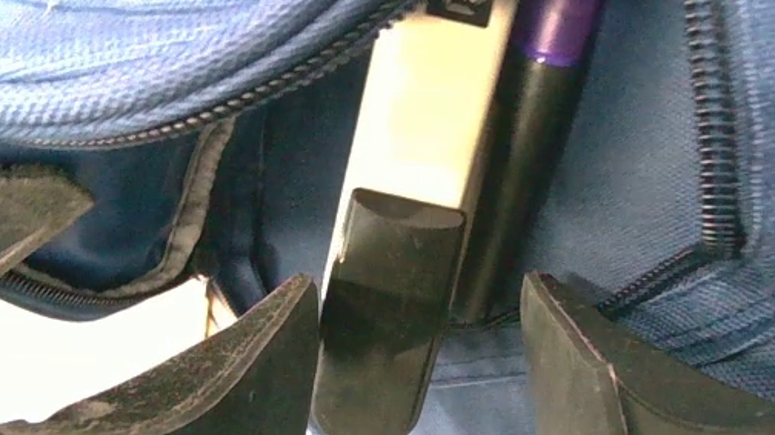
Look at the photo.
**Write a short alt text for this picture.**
Close-up of dark gripper fingers around a black and pale item in an open blue zippered bag.

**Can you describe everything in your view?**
I'm looking into a blue fabric bag or pouch with dark zippers. Between my worn, dark gripper fingers is a long item with a glossy black end and a pale, brightly lit section, and beside it lies a dark, pen-like object with a purple end. A bright white object shows at the lower left.

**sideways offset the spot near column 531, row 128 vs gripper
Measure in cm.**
Right 2.8 centimetres.

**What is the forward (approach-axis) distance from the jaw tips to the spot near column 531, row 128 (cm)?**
~1.3 centimetres.

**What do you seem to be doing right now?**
I seem to be reaching into an open blue fabric bag to pick up or place a small item between my gripper fingers.

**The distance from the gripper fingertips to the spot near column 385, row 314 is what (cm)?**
~1.8 centimetres.

